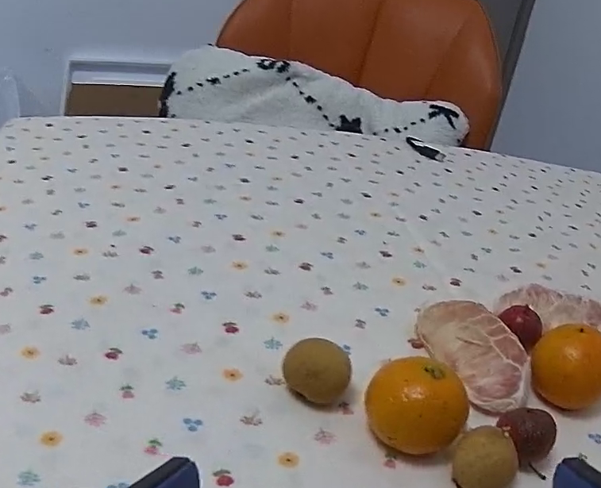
**Question:** Estimate the distance that separates the orange chair at x=377, y=25 and the surface at x=572, y=174. Write "unknown" for anything that's not in the picture.
**Answer:** 20.0 inches

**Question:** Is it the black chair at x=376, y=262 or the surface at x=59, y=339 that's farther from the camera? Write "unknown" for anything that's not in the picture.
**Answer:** unknown

